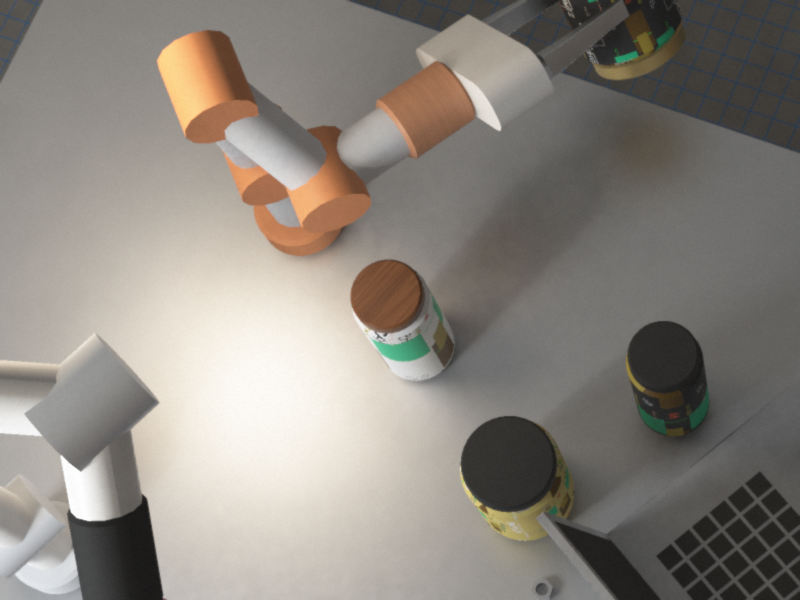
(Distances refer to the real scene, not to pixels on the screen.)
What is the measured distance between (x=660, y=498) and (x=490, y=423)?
172mm

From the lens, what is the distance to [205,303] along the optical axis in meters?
1.780

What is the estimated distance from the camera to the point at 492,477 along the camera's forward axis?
1.557m

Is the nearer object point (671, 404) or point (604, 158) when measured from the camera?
point (671, 404)

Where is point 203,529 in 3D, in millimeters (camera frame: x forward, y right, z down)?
(1716, -171, 200)

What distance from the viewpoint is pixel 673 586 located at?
161.4cm

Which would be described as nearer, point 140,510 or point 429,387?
point 140,510

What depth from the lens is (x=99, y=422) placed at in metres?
1.191

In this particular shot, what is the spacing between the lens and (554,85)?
1782 millimetres

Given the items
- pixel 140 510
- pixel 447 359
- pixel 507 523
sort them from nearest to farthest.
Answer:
pixel 140 510, pixel 507 523, pixel 447 359

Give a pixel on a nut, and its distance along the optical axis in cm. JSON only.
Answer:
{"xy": [537, 585], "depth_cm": 164.0}

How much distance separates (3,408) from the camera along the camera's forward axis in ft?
3.914

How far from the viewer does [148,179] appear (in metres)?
1.828

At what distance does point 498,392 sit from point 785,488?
0.257 meters

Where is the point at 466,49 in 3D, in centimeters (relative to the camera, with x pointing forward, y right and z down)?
(159.0, 5.4, -20.2)

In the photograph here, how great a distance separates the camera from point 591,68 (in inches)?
104.95

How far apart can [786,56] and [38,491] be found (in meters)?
1.357

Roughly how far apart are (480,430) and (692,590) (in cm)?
22.3
